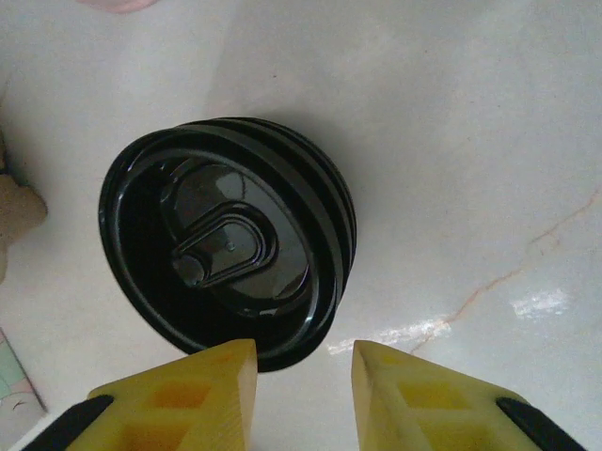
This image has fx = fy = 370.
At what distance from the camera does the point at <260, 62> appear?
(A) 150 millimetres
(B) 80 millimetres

A

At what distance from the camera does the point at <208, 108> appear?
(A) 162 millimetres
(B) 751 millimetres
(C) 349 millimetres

A

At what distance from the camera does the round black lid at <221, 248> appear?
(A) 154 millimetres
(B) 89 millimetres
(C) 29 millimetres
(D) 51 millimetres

A

